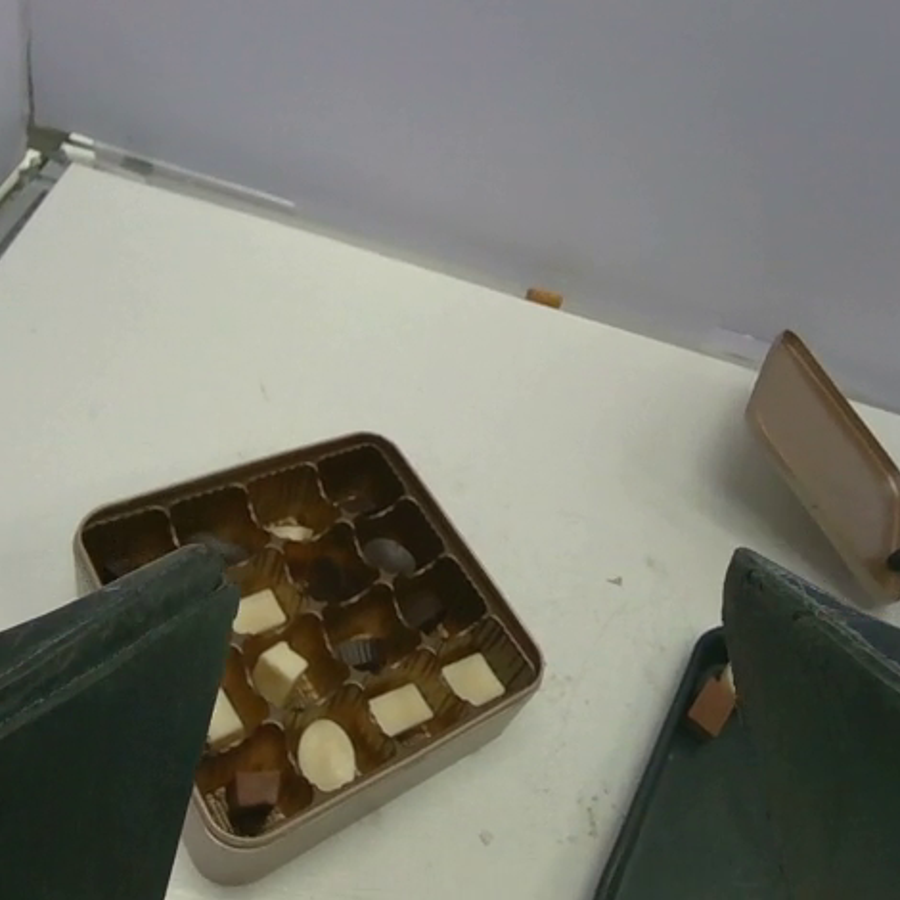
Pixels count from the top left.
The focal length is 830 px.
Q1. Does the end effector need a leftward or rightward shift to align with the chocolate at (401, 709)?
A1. Left.

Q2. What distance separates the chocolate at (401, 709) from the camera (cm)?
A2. 42.5cm.

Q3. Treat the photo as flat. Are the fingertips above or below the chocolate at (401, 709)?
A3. Above.

